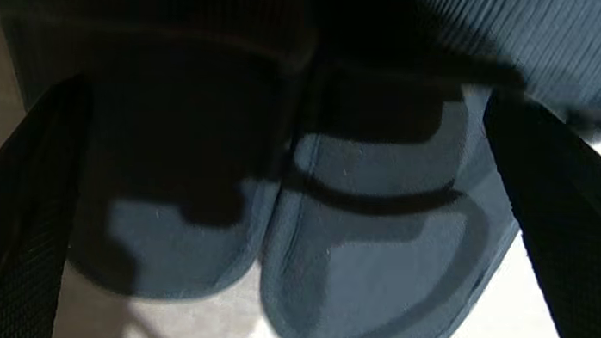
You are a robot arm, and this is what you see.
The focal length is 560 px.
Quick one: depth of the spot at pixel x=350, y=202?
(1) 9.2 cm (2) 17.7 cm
2

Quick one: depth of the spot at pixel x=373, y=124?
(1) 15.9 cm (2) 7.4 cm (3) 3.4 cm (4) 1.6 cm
1

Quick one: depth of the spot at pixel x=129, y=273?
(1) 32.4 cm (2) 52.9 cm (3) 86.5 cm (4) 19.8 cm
4

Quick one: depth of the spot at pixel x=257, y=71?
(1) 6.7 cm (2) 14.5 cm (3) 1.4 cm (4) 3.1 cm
2

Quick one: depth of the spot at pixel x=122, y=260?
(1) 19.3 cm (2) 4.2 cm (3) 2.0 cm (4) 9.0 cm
1

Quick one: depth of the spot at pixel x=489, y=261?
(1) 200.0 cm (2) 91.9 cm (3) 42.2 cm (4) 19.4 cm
4

